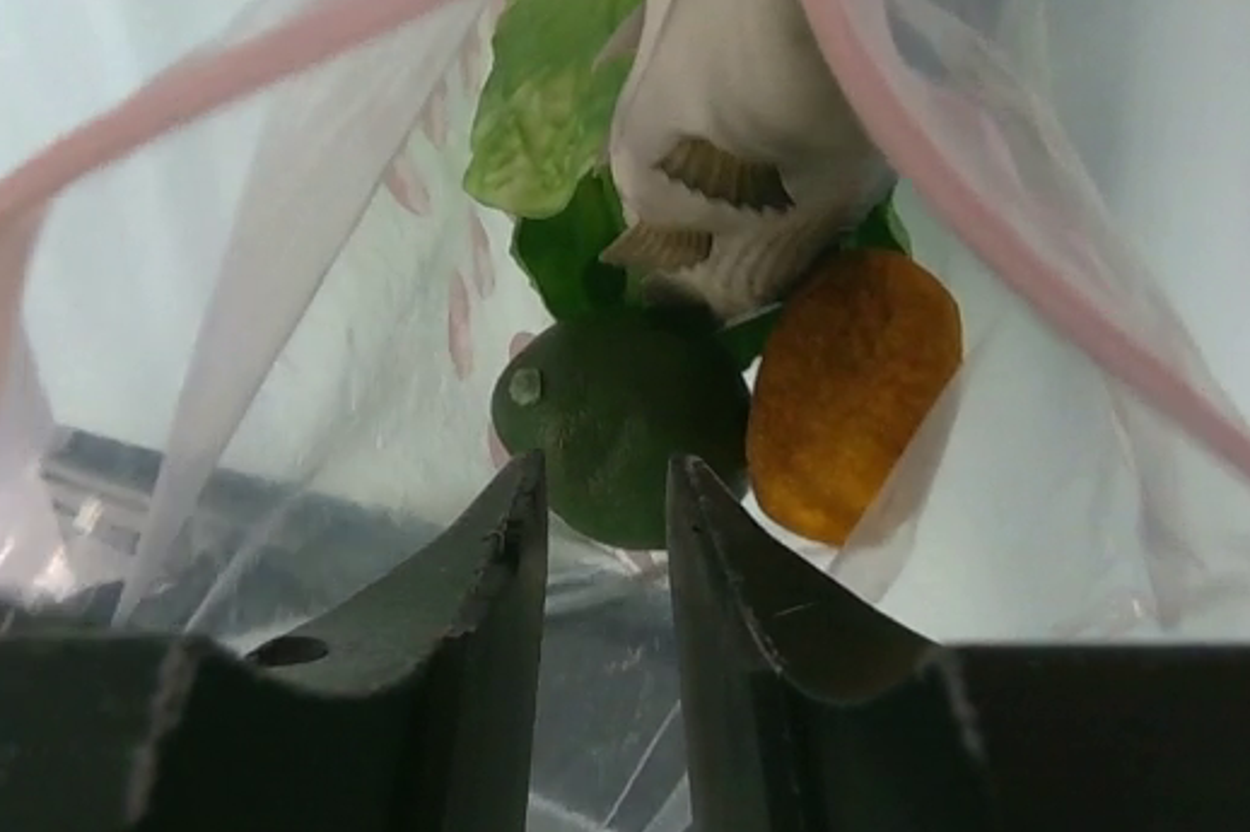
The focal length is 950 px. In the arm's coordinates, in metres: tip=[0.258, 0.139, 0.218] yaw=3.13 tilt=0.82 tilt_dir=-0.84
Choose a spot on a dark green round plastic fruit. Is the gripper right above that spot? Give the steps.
Dark green round plastic fruit: pixel (616, 413)
Where the gripper would land: (815, 343)
Offset right in the image ≈ -0.026 m
Offset up in the image ≈ -0.009 m
Image right, in the arm's axes = (cos(yaw), sin(yaw)) = (cos(3.13), sin(3.13)) = (-1.000, 0.012)
Image up, in the arm's axes = (-sin(yaw), cos(yaw)) = (-0.012, -1.000)
Move = offset right × image right + offset up × image up = -0.026 × (-1.000, 0.012) + (-0.009) × (-0.012, -1.000) = (0.026, 0.009) m
Goal = tip + move = (0.258, 0.139) + (0.026, 0.009) = (0.284, 0.148) m
Length of the move = √(0.026² + 0.009²) = 0.028 m
Lined up (within 0.02 m)? 0.028 ≥ 0.02, so no
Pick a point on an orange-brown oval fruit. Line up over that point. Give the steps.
Orange-brown oval fruit: pixel (850, 389)
Where the gripper would land: (815, 343)
Offset right in the image ≈ 0.009 m
Offset up in the image ≈ -0.009 m
Image right, in the arm's axes = (cos(yaw), sin(yaw)) = (cos(3.13), sin(3.13)) = (-1.000, 0.012)
Image up, in the arm's axes = (-sin(yaw), cos(yaw)) = (-0.012, -1.000)
Move = offset right × image right + offset up × image up = 0.009 × (-1.000, 0.012) + (-0.009) × (-0.012, -1.000) = (-0.009, 0.009) m
Goal = tip + move = (0.258, 0.139) + (-0.009, 0.009) = (0.249, 0.148) m
Length of the move = √((-0.009)² + 0.009²) = 0.013 m
Lined up already (within 0.02 m)? 0.013 < 0.02, so yes
